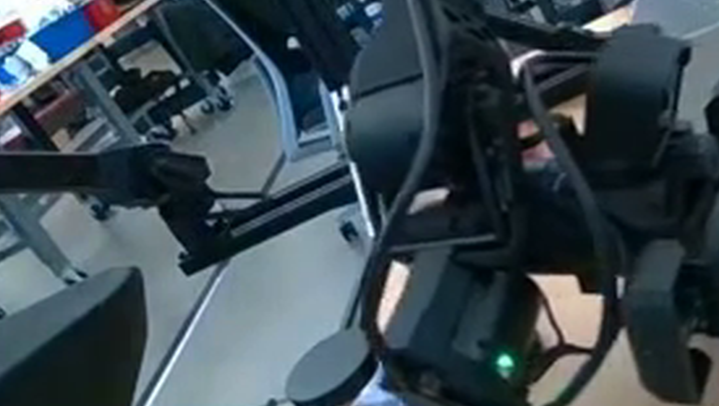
Prompt: I want to know how far the point at (98, 32) is from the camera.
A. 462.4 centimetres
B. 234.9 centimetres
C. 329.6 centimetres
Response: A. 462.4 centimetres

Prompt: Hey, which is nearer the camera, the point at (490, 27) or the point at (202, 258)?
A. the point at (202, 258)
B. the point at (490, 27)
Response: B. the point at (490, 27)

Prompt: How far away does the point at (202, 268) sit from the point where this was shot?
A. 159.0 centimetres
B. 273.2 centimetres
C. 92.6 centimetres
Response: C. 92.6 centimetres

